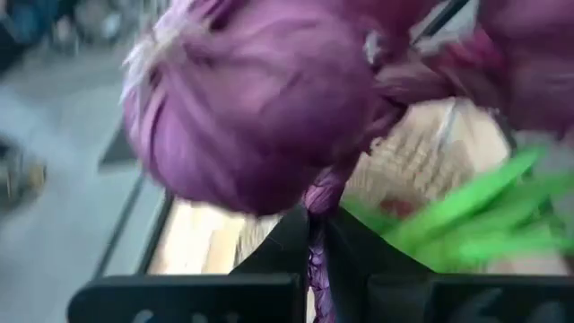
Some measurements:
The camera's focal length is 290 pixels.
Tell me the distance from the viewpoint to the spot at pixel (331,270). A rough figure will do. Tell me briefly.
Roughly 8 centimeters from the viewpoint.
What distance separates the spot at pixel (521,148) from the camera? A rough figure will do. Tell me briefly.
Looks like 56 centimeters.
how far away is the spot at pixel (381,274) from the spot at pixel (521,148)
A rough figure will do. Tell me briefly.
It's about 67 centimeters.
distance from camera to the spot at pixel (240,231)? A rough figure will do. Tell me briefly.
Close to 56 centimeters.
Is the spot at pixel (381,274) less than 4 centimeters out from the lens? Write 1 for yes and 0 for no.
0
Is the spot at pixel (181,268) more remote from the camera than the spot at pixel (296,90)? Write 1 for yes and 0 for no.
1
